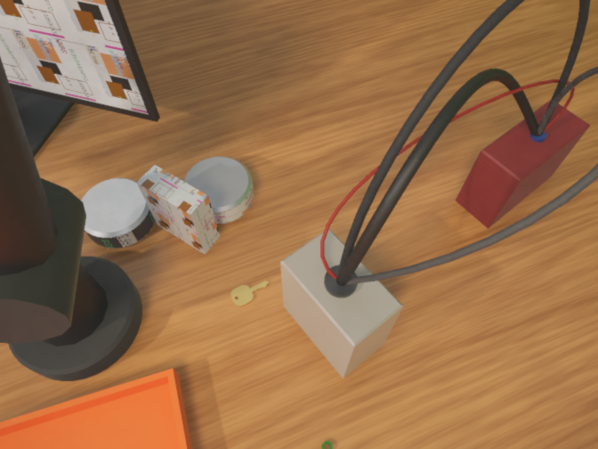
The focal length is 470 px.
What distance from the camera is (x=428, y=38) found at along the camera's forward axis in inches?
30.19

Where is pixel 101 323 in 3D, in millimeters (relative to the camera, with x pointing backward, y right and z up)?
(-479, -202, -101)

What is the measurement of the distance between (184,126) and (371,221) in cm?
42.5

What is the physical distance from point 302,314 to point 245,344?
0.254 ft

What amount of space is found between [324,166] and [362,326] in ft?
0.94

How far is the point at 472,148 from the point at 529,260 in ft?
0.58

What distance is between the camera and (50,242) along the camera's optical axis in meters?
0.36

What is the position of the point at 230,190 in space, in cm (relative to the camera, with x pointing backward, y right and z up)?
(-56.6, -8.2, 4.2)

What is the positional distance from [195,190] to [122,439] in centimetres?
25.6

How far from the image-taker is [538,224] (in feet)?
1.91

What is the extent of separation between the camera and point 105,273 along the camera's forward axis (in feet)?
1.67

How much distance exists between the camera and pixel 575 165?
24.85 inches

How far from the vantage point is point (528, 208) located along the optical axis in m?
0.59

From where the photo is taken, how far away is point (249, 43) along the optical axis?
759 millimetres

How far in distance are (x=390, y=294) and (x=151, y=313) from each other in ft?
0.89

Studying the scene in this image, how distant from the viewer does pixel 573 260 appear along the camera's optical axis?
55.6 centimetres

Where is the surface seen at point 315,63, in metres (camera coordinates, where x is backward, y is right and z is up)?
(-0.735, 0.026, 0.253)

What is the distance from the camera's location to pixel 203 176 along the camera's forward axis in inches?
22.68
